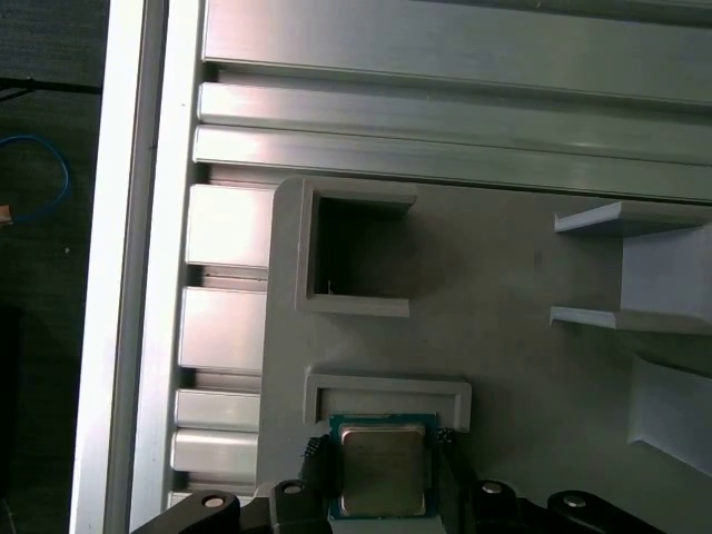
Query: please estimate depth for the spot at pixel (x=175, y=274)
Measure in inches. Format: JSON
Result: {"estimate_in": 6.7}
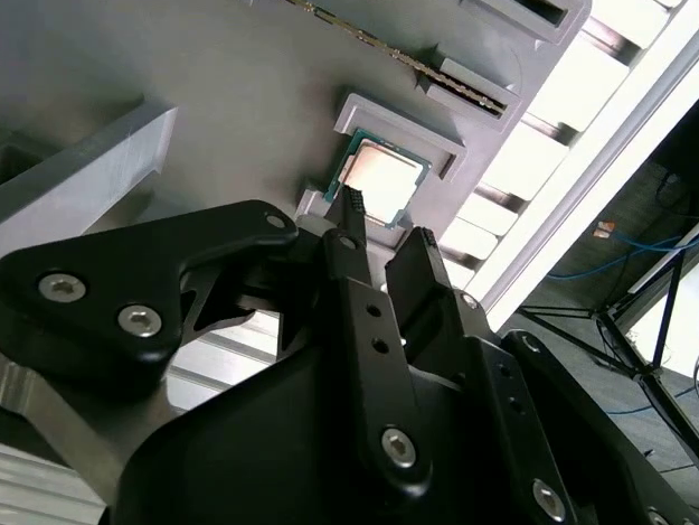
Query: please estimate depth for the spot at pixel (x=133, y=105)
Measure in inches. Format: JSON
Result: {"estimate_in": 7.8}
